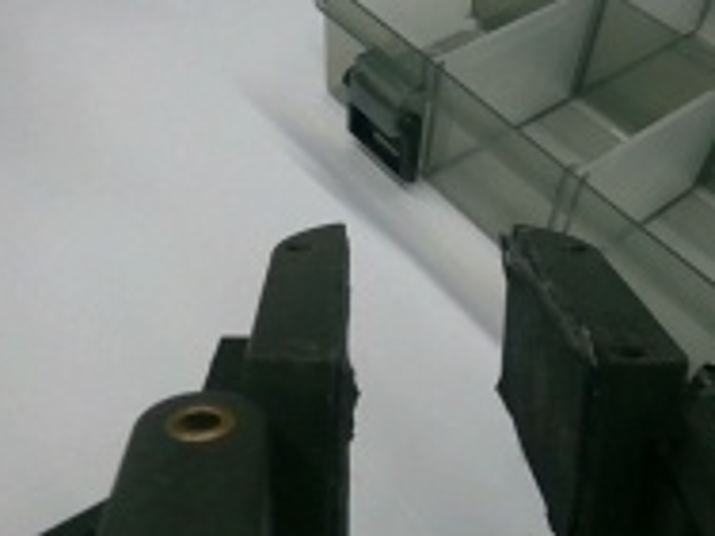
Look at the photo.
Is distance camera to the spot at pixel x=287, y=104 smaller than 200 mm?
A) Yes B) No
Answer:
B)
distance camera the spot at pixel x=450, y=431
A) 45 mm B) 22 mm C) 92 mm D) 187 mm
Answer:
D)
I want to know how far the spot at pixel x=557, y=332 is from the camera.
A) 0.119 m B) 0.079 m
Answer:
B)
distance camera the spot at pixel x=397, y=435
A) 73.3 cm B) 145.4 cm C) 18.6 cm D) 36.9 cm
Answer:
C)
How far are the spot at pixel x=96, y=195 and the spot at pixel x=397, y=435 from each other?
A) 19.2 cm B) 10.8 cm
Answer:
B)
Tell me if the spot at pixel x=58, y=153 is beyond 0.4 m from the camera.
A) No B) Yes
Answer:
A)
